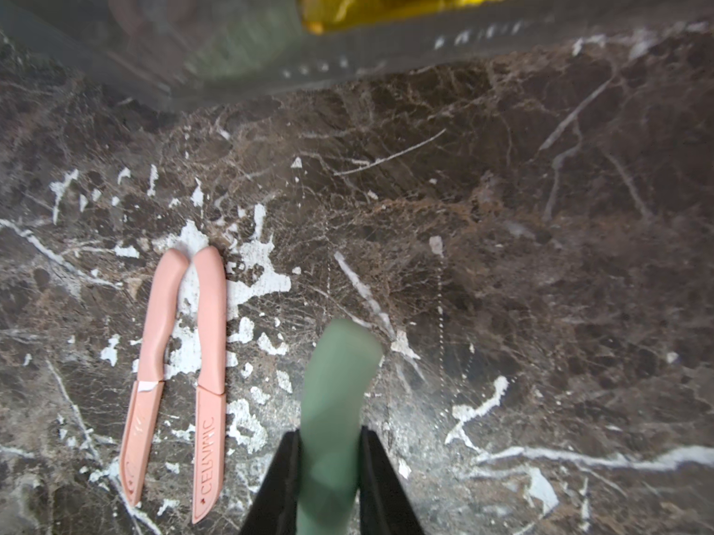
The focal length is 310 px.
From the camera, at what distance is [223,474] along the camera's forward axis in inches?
7.83

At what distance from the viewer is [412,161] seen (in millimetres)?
185

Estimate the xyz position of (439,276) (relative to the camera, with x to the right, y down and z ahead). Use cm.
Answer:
(4.6, 0.5, 18.3)

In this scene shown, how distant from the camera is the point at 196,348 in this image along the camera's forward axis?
0.202 metres

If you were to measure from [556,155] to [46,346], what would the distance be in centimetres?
36.4

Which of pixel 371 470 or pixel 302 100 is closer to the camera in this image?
pixel 371 470

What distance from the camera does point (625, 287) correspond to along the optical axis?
0.567 ft

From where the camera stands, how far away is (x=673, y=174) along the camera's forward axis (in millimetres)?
170

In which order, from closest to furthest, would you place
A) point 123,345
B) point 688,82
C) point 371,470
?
1. point 371,470
2. point 688,82
3. point 123,345

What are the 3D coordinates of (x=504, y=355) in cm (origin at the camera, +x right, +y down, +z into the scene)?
(7.9, 4.5, 17.9)

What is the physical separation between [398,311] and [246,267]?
0.326 feet

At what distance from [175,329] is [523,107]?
0.247 metres

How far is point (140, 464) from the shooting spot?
20.1cm

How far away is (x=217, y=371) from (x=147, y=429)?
6.8 centimetres

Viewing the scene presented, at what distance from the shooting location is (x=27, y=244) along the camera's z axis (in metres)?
0.220

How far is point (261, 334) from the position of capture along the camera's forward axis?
196mm

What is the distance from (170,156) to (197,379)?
144 mm

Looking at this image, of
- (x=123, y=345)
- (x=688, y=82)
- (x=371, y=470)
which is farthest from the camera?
(x=123, y=345)

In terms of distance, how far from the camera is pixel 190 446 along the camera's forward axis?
203 millimetres

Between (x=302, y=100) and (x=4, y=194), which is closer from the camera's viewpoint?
(x=302, y=100)

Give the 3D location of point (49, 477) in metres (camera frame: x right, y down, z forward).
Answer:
(-0.240, 0.152, 0.218)

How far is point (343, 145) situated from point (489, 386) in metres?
0.153
